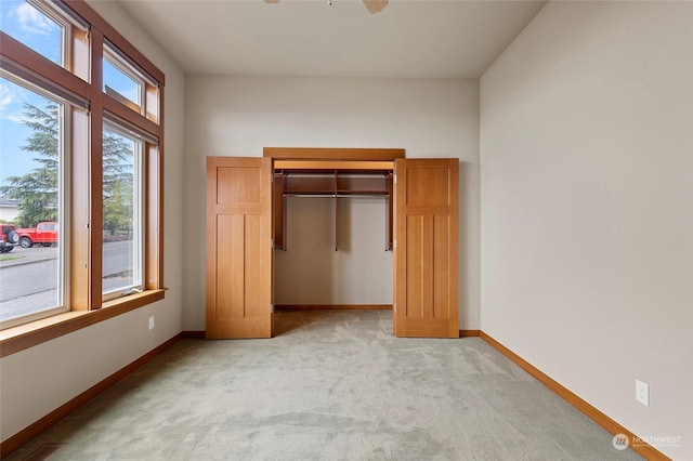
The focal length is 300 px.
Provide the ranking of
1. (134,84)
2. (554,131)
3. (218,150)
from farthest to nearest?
(218,150) > (134,84) > (554,131)

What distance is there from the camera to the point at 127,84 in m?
2.84

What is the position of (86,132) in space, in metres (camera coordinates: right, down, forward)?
(-1.92, -0.72, 2.24)

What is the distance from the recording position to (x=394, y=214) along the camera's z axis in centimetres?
376

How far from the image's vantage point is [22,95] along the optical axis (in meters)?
1.86

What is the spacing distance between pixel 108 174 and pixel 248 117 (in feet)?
5.52

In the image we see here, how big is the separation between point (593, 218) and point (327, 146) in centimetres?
274

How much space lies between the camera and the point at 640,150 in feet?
5.86

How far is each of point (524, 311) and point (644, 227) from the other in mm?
1371

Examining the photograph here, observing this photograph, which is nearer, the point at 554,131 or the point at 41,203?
the point at 41,203

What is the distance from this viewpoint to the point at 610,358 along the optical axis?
1.98m

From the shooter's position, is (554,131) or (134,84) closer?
(554,131)

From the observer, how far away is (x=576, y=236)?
2.25 meters

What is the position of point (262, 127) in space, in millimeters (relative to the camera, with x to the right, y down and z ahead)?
(-1034, -1275, 3758)

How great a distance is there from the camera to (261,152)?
12.3 ft

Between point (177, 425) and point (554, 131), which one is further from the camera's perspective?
point (554, 131)

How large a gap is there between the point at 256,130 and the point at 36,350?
2.84 metres

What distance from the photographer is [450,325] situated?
3707 mm

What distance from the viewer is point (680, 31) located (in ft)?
5.17

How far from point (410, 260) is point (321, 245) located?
74.8 inches

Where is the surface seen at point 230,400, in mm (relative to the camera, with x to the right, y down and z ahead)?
(-869, 1273, 2275)

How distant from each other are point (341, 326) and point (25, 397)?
9.85 ft

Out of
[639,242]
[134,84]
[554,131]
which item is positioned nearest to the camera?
[639,242]
